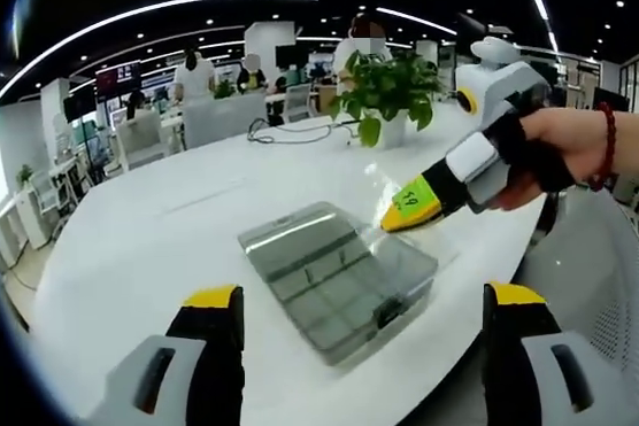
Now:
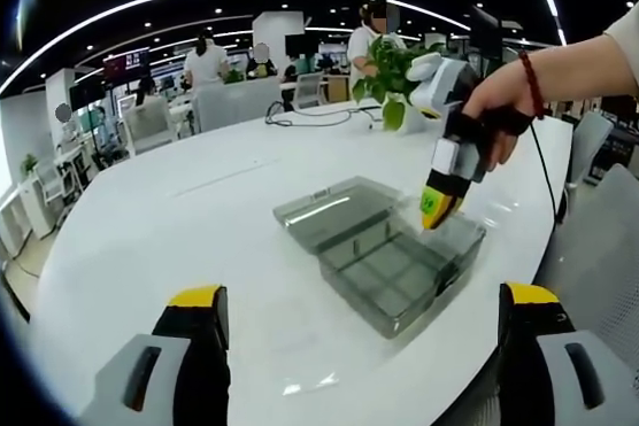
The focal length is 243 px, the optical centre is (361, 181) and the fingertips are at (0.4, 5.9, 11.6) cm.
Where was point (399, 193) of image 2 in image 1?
[358, 219]
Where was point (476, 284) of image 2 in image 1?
[427, 315]
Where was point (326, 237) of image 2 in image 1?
[283, 264]
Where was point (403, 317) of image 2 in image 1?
[341, 348]
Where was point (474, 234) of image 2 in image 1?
[429, 264]
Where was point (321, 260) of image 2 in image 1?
[272, 289]
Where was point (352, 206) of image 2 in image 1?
[312, 232]
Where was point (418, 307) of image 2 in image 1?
[360, 337]
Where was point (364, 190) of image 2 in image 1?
[326, 215]
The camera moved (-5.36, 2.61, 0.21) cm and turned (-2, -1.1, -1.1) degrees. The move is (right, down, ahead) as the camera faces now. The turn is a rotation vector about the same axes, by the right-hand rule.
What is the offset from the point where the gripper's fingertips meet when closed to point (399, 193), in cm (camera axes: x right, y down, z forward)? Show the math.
Same point in image 1: (358, 219)
Lens distortion: small
Without the rotation = (358, 219) rotated by (2, 1.1, 1.1) degrees = (362, 210)
Shift in x = 362 − 399 = -37 px
Pixels from centre = 362 − 361 = 1 px
Depth = (focal length × move right − pixels from centre × move ahead) ÷ shift = (243 × (-5.36) − 1 × 0.21) ÷ (-37) = (-1302.48 − 0.21) ÷ (-37) = -1302.69 ÷ (-37) = 35.2 cm
Right of the camera = (x − centre x) × depth ÷ focal length = (399 − 361) × 35.2 ÷ 243 = 5.5 cm
Down from the camera = (y − centre y) × depth ÷ focal length = (193 − 181) × 35.2 ÷ 243 = 1.7 cm
From the fingertips = (right, down, depth) − fingertips = (5.5, 1.7, 35.2) − (0.4, 5.9, 11.6) = (5.1, -4.2, 23.6) cm
Between the fingers? no
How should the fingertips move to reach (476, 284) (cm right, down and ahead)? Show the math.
Same point in image 1: (427, 315)
Lens distortion: too large to triangulate
Depth ≈ 23.5 cm
Right of the camera ≈ 13.1 cm
Down from the camera ≈ 11.6 cm
From the fingertips = (right, down, depth) − fingertips = (13.1, 11.6, 23.5) − (0.4, 5.9, 11.6) = (12.7, 5.7, 11.9) cm
Between the fingers? no
